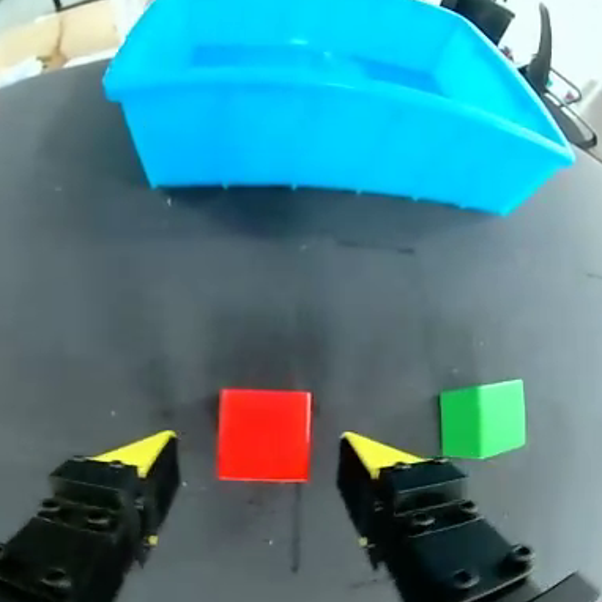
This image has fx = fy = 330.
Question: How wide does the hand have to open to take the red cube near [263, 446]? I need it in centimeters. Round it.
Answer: 3 centimeters.

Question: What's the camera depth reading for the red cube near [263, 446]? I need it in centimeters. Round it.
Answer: 10 centimeters.

